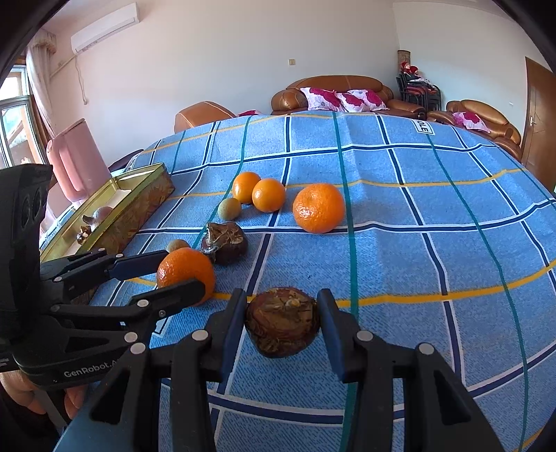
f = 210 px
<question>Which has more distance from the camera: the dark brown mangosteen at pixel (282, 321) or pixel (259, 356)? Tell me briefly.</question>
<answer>That's pixel (259, 356).</answer>
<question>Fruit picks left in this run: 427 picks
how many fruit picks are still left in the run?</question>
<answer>There are 427 picks left.</answer>
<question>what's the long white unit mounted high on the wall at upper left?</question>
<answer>an air conditioner</answer>
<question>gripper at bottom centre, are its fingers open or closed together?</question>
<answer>Its fingers are open, with a gap between them.</answer>
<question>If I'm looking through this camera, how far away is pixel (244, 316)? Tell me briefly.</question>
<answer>Close to 10.7 cm.</answer>
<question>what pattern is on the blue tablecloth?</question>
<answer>multicoloured stripes</answer>
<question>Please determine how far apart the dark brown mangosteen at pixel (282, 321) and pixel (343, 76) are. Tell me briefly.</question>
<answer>I get 330.3 cm.</answer>
